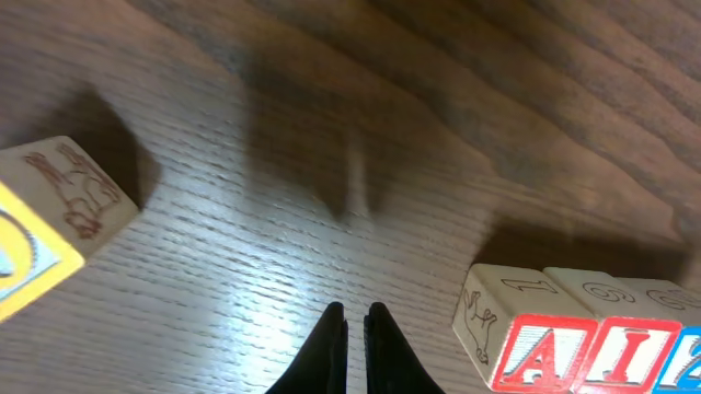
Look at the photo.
Depth of the bare bench located at (274, 208) from the viewer (millimeters)? Answer in a sentence.
The range from the camera to the bare bench located at (274, 208) is 113 mm.
From where this photo was taken, how far away is the point at (117, 119) (millimeters)? Answer in a sentence.
The camera sees the point at (117, 119) at a depth of 98 mm.
Report the depth value at the point at (282, 41). Answer in millimeters. Answer in a sentence.
Along the camera's viewing axis, the point at (282, 41) is 98 mm out.
Is the camera more than 260 mm away from the point at (439, 263)?
No.
If you measured straight from the point at (249, 109) to the bare bench located at (274, 208) with a ruler, what would you get (millimeters)? Answer in a sentence.
The distance from the point at (249, 109) to the bare bench located at (274, 208) is 31 mm.
Estimate the distance between the camera and the point at (363, 250). Answer in millimeters. Answer in a sentence.
In camera coordinates, the point at (363, 250) has a depth of 122 mm.
Let me know the depth of the point at (249, 109). Answer in millimeters. Answer in a sentence.
Judging by eye, the point at (249, 109) is 102 mm from the camera.
